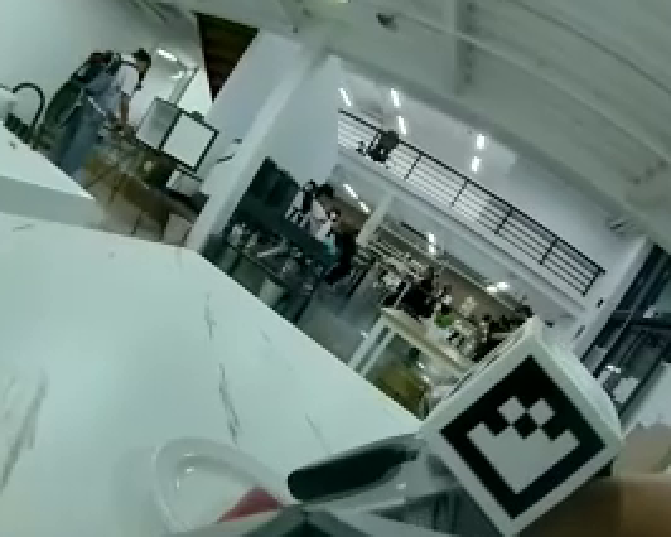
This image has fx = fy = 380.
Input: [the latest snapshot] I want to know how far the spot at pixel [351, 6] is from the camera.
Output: The spot at pixel [351, 6] has a depth from the camera of 3.36 metres.
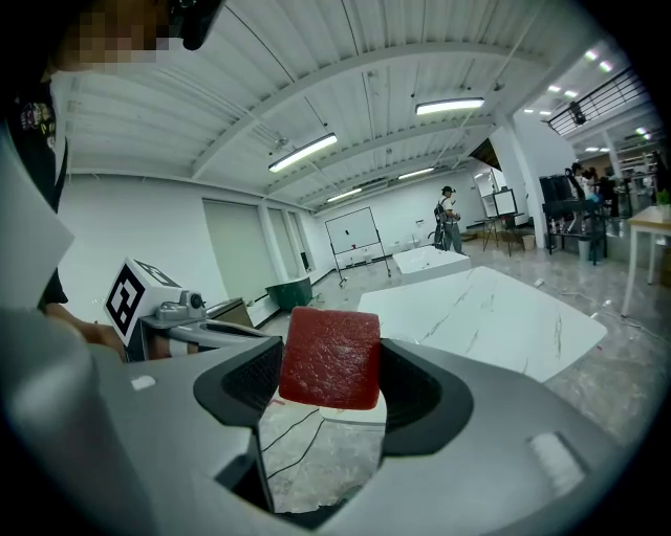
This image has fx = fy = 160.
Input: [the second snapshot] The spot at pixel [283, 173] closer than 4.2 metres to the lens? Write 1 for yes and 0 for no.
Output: 1
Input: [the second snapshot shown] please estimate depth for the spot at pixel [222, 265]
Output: Looking through the camera, the spot at pixel [222, 265] is about 2.44 metres away.
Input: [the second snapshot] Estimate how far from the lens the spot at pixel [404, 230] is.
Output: The spot at pixel [404, 230] lies at roughly 4.70 metres from the camera.
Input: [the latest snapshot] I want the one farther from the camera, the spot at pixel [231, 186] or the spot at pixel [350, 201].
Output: Checking the spot at pixel [231, 186] against the spot at pixel [350, 201], the farther from the camera turns out to be the spot at pixel [350, 201].
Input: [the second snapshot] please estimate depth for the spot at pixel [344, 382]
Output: The spot at pixel [344, 382] has a depth from the camera of 0.08 metres.
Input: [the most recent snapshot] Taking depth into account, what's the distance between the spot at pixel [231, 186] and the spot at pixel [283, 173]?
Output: The spot at pixel [283, 173] lies at a distance from the spot at pixel [231, 186] of about 1.16 metres.
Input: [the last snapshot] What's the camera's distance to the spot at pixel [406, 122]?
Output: The camera is separated from the spot at pixel [406, 122] by 2.24 metres.
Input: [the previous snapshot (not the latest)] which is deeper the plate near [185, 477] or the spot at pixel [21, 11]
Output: Of the plate near [185, 477] and the spot at pixel [21, 11], the more distant from the viewpoint is the spot at pixel [21, 11].
